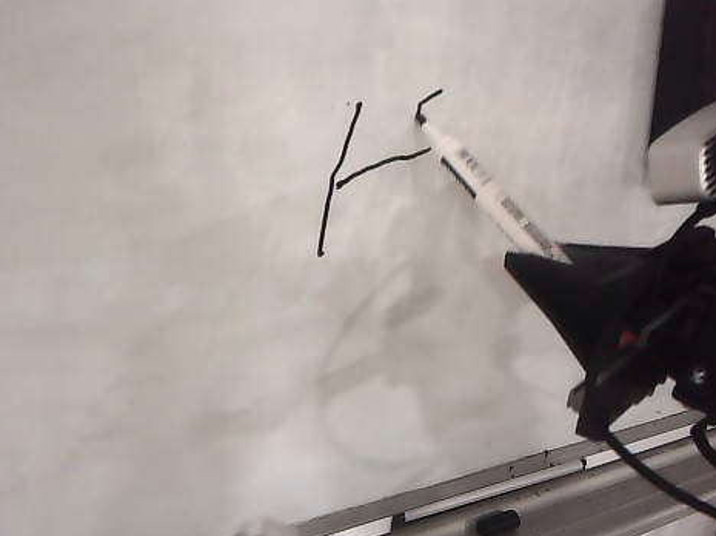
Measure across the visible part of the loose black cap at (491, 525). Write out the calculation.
True span ≈ 3.8 cm
Opposite edges: (475, 532), (517, 516)
Apparent span = √((517 − 475)² + (532 − 516)²) = 45 px
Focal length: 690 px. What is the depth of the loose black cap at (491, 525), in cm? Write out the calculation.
Depth = focal length × true span ÷ apparent span = 690 × 3.8 ÷ 45 = 58.3 cm
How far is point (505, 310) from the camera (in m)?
0.486
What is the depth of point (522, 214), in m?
0.364
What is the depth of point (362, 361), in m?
0.446
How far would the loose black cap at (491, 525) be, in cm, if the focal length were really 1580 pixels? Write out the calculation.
Depth = focal length × true span ÷ apparent span = 1580 × 3.8 ÷ 45 = 133.4 cm
